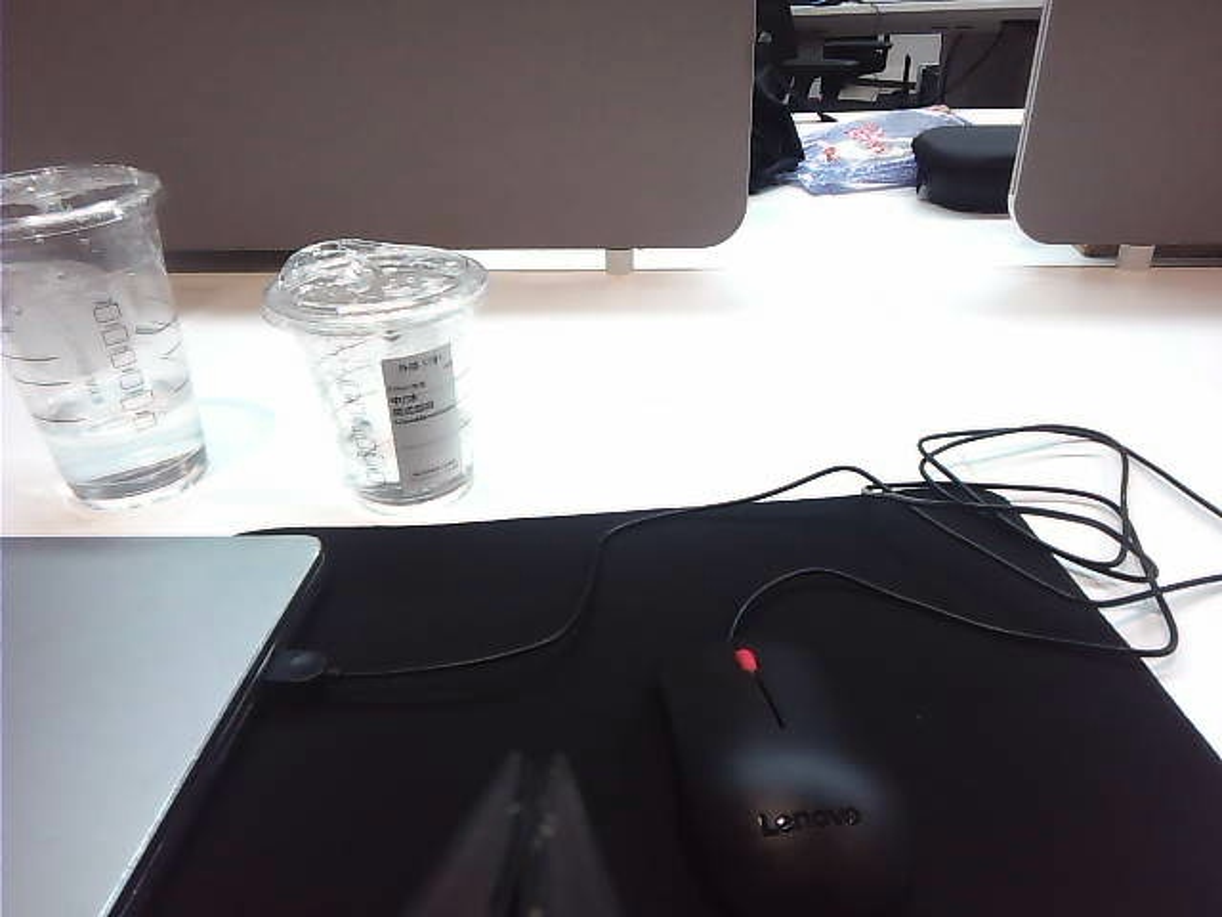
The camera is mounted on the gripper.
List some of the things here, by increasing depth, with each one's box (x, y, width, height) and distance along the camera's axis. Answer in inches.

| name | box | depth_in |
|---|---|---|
| black computer mouse | [663, 644, 246, 273] | 8.9 |
| black mouse pad | [145, 497, 1077, 420] | 10.5 |
| silver laptop | [0, 535, 321, 382] | 11.6 |
| clear plastic cup | [263, 239, 224, 265] | 13.8 |
| clear plastic cup | [0, 164, 206, 344] | 14.9 |
| black cable | [327, 424, 895, 254] | 16.1 |
| gray desk divider | [1012, 0, 210, 266] | 24.8 |
| gray desk divider | [4, 0, 750, 252] | 26.1 |
| black pouch | [913, 126, 109, 88] | 32.2 |
| clear plastic bag | [781, 107, 187, 88] | 36.5 |
| black pouch | [748, 65, 56, 128] | 36.9 |

